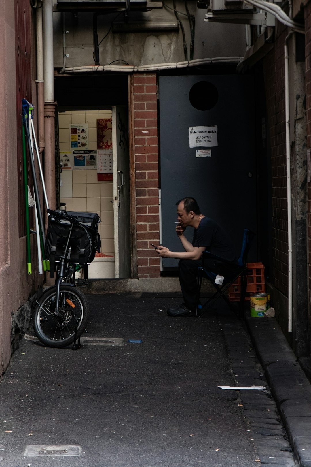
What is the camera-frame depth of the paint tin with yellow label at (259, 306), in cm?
1316.4
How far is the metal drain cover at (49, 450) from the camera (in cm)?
692.6
